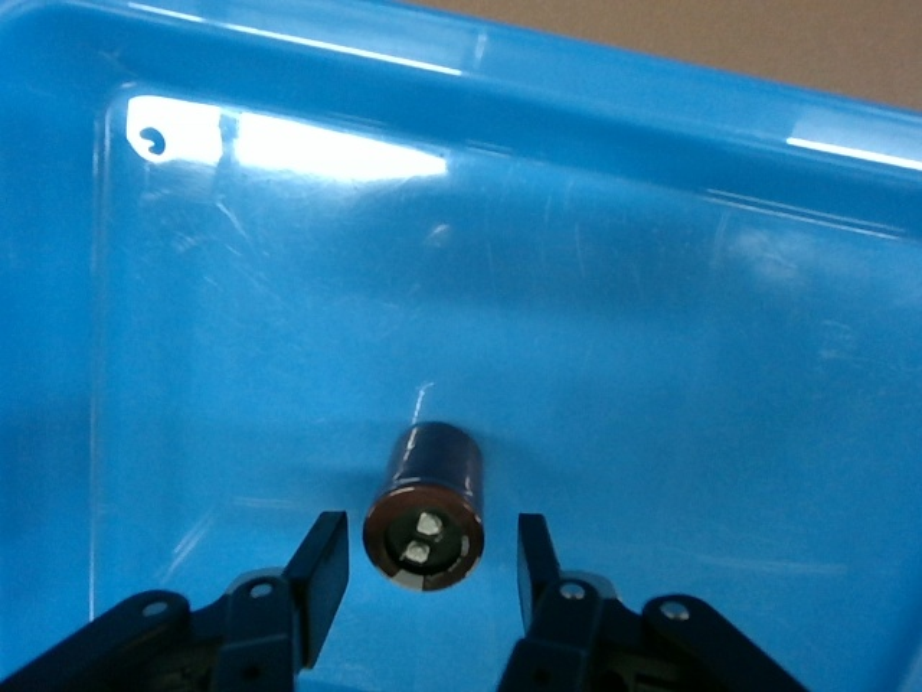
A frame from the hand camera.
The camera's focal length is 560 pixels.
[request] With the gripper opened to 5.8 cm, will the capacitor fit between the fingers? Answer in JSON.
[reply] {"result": true}
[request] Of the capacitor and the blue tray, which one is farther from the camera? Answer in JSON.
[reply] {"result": "blue tray"}
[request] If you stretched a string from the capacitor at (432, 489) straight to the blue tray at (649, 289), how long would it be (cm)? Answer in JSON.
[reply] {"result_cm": 8.4}
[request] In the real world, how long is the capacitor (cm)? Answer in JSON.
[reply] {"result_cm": 4.8}
